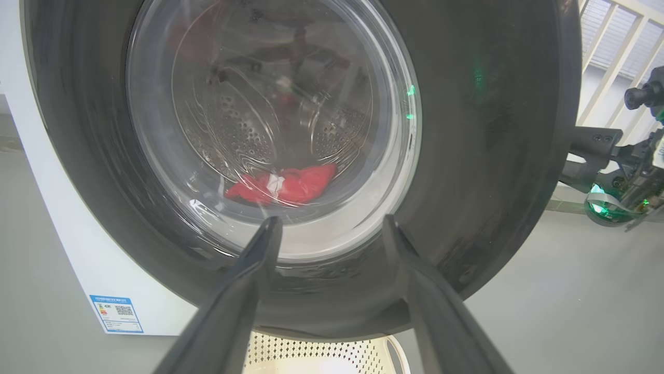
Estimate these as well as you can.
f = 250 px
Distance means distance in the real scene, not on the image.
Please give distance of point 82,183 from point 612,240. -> About 203.6 centimetres.
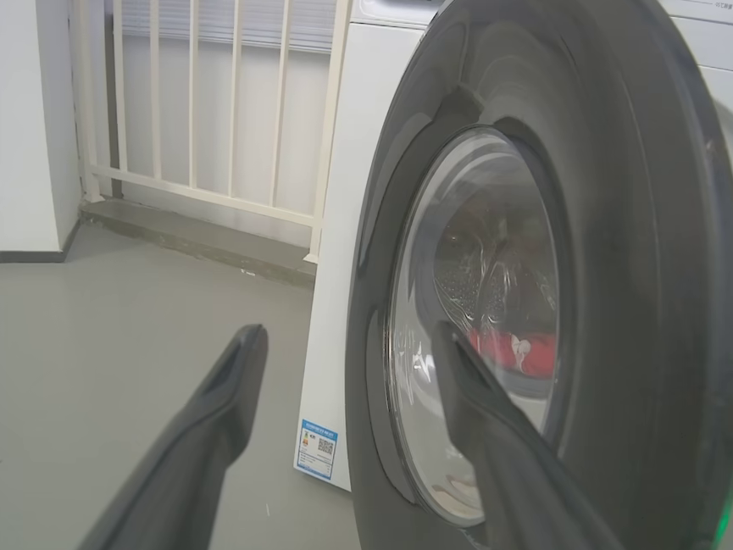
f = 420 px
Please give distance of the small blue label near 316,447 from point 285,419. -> About 21.4 centimetres.
